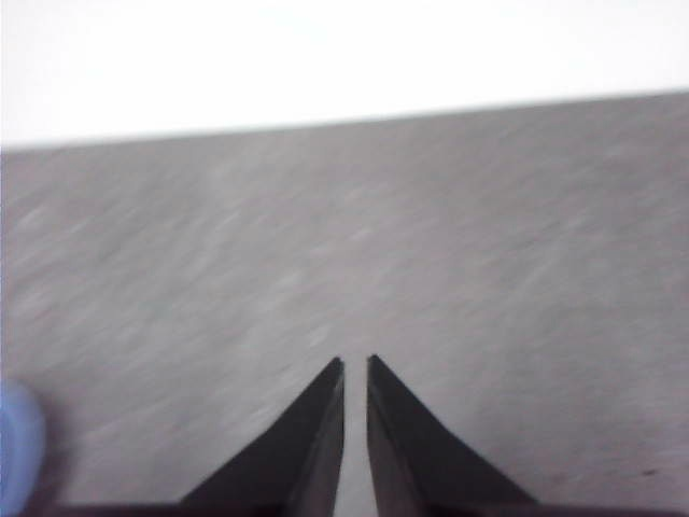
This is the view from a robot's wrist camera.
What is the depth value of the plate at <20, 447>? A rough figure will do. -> 318 mm.
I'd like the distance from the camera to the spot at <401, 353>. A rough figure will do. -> 375 mm.
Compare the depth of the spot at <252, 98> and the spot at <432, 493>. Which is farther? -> The spot at <252, 98>.
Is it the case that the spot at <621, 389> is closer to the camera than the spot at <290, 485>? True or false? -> False.
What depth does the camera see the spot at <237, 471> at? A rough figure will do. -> 74 mm.
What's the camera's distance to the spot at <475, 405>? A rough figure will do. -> 335 mm.
